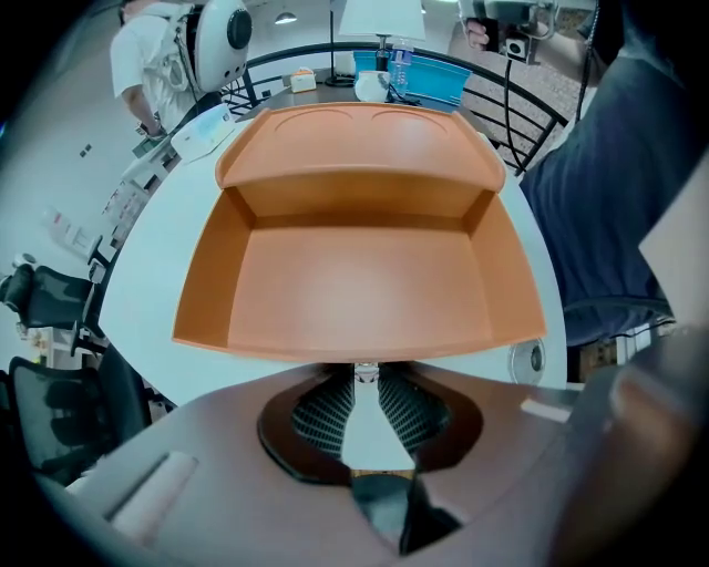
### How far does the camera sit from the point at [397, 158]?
127 mm

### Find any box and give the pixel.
[360, 144]

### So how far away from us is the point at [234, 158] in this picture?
134 mm

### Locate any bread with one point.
I can't find the bread in this picture.

